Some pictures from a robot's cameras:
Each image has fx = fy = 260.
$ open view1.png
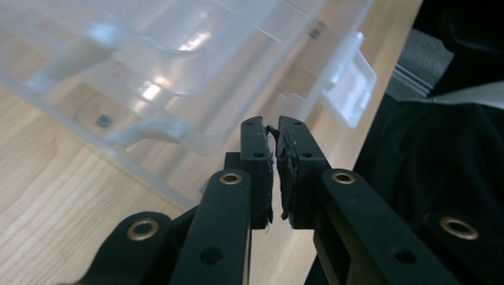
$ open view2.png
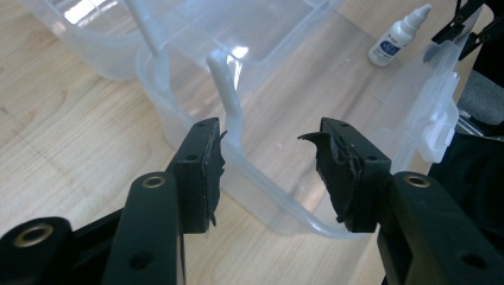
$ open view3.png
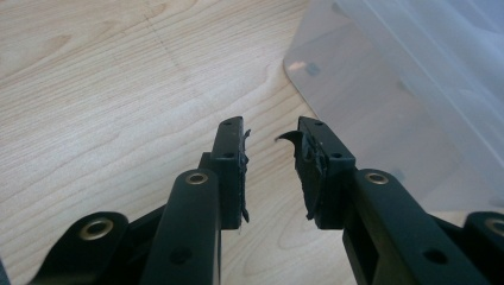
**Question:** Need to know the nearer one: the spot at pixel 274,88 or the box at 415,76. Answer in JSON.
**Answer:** {"answer": "box at 415,76"}

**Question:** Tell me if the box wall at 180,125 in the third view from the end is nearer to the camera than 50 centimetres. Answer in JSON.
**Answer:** {"answer": true}

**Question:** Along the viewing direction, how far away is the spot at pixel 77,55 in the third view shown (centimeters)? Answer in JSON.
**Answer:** {"answer_cm": 20.1}

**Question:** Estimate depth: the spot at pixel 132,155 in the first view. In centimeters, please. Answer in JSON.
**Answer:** {"answer_cm": 23.9}

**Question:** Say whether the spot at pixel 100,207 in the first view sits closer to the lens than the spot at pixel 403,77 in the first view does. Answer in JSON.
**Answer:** {"answer": true}

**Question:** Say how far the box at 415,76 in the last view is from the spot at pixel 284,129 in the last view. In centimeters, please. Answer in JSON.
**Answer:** {"answer_cm": 10.5}

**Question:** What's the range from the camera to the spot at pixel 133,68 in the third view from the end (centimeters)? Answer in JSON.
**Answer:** {"answer_cm": 27.2}

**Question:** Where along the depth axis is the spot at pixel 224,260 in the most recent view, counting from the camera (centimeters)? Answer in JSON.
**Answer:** {"answer_cm": 17.4}

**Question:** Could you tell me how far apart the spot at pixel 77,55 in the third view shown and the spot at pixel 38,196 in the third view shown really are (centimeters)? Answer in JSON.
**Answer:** {"answer_cm": 10.9}

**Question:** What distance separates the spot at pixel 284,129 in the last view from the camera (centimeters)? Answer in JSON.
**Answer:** {"answer_cm": 21.4}

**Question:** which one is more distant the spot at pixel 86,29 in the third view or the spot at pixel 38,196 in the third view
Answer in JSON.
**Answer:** {"answer": "spot at pixel 86,29 in the third view"}

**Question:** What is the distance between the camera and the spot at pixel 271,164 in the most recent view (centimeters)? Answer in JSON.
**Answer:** {"answer_cm": 20.2}

